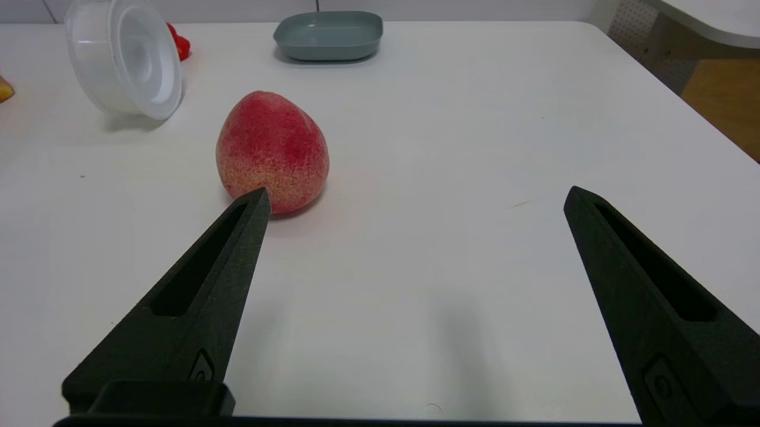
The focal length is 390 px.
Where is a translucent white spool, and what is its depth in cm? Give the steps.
Location: (124, 56)
Edge pixels: (69, 61), (180, 61)
Size in pixels = 180 - 69 = 111 px
True size: about 9.8 cm
Distance from the camera = focal length * true size / size in pixels = 390 * 9.8 / 111 = 34.4 cm
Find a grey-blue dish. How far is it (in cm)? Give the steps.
Location: (329, 35)
Edge pixels: (274, 36), (381, 36)
Size in pixels = 381 - 274 = 107 px
True size: about 13.7 cm
Distance from the camera = focal length * true size / size in pixels = 390 * 13.7 / 107 = 49.9 cm
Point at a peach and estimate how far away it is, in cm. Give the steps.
Location: (273, 150)
Edge pixels: (220, 133), (328, 174)
Size in pixels = sqrt((328 - 220)^2 + (174 - 133)^2) = 116 px
True size: about 6.9 cm
Distance from the camera = focal length * true size / size in pixels = 390 * 6.9 / 116 = 23.2 cm
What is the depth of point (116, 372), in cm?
6.1
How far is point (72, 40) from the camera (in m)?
0.291
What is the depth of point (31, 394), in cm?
18.0
